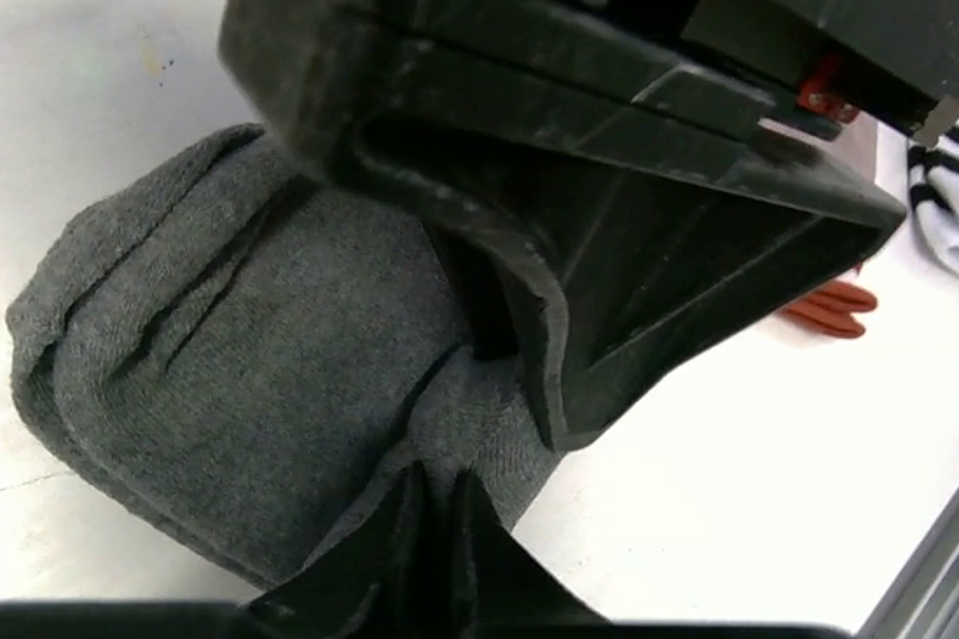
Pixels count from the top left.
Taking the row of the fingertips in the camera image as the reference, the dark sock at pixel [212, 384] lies above it.
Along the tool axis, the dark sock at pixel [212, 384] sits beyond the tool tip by 1.2 cm.
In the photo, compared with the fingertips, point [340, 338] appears higher.
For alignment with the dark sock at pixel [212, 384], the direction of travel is left.
